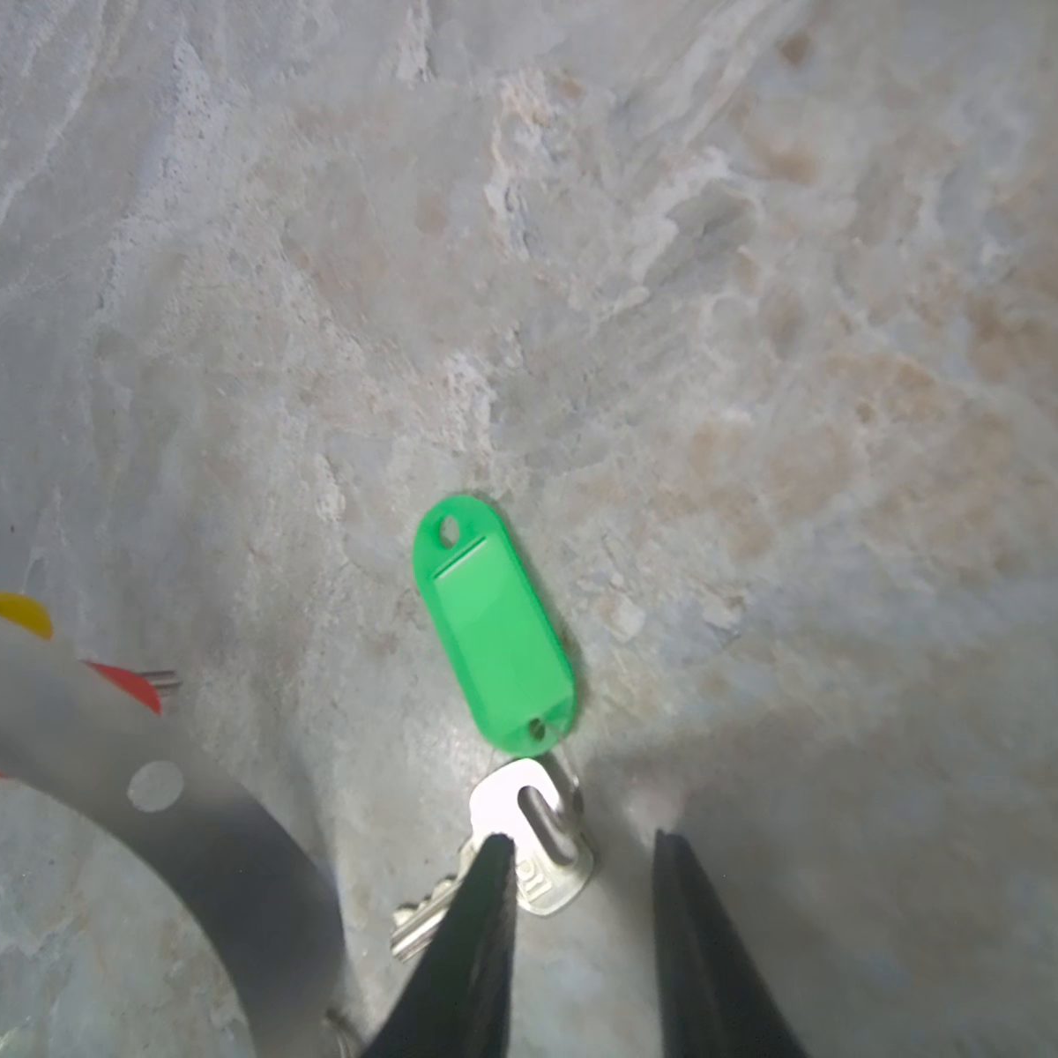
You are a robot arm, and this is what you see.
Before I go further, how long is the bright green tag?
I'd say 4.8 cm.

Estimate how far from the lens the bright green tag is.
It's 11.3 cm away.

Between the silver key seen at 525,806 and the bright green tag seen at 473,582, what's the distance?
~4.0 cm

